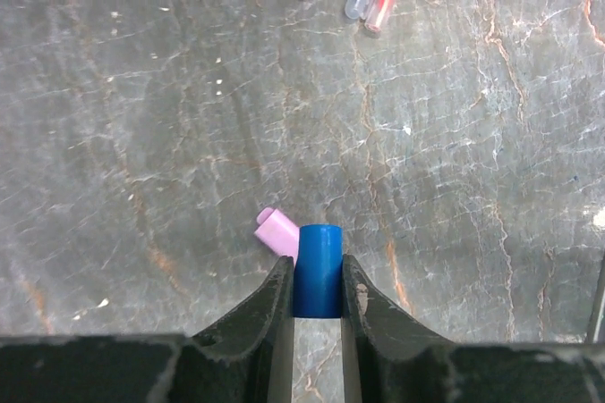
How long is the blue cap at pixel 319,259 at its longest point in inches?

1.2 inches

Depth of the pink cap at pixel 276,232 from the viewer in inches?

10.3 inches

Before I do anything, I need to know how wide the blue cap at pixel 319,259 is. [inches]

0.6 inches

How far is the pink cap at pixel 276,232 from the blue cap at pixel 319,259 in inches?

5.5 inches

camera to the blue cap at pixel 319,259 distance pls
[inches]

4.9 inches

